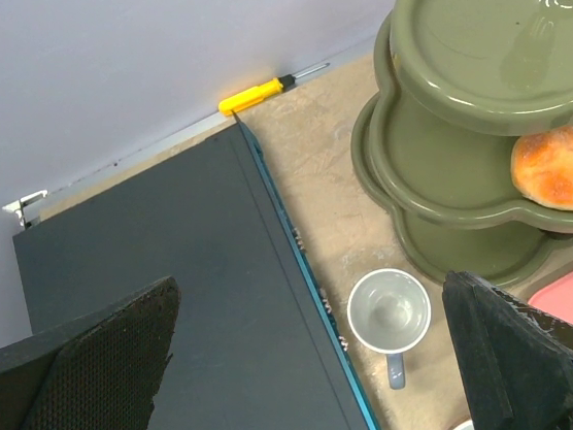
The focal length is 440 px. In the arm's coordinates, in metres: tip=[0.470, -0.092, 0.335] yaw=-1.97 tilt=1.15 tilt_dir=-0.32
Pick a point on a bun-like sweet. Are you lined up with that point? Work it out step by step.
Bun-like sweet: at (564, 166)
Where the gripper would land if lowered vertically: (379, 324)
Offset right in the picture ≈ 0.132 m
Offset up in the picture ≈ 0.094 m
Picture right, in the arm's axes = (cos(yaw), sin(yaw)) = (cos(-1.97), sin(-1.97)) = (-0.389, -0.921)
Picture up, in the arm's axes = (-sin(yaw), cos(yaw)) = (0.921, -0.389)
Move = offset right * picture right + offset up * picture up = 0.132 * (-0.389, -0.921) + 0.094 * (0.921, -0.389) = (0.035, -0.158) m
New position = tip + move = (0.470, -0.092) + (0.035, -0.158) = (0.505, -0.250) m
Length of the move = sqrt(0.035^2 + (-0.158)^2) = 0.162 m
Lined up (within 0.02 m)? 0.162 >= 0.02, so no
